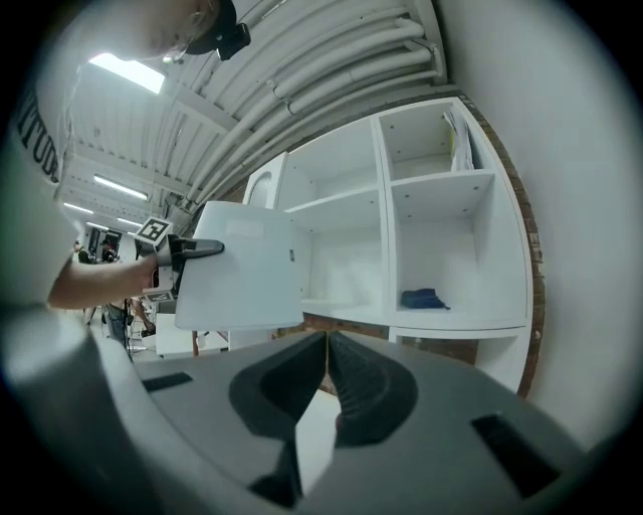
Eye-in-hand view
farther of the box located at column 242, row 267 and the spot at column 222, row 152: spot at column 222, row 152
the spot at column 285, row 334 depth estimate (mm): 816
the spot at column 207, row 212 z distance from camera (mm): 320
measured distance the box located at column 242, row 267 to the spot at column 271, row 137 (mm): 1491
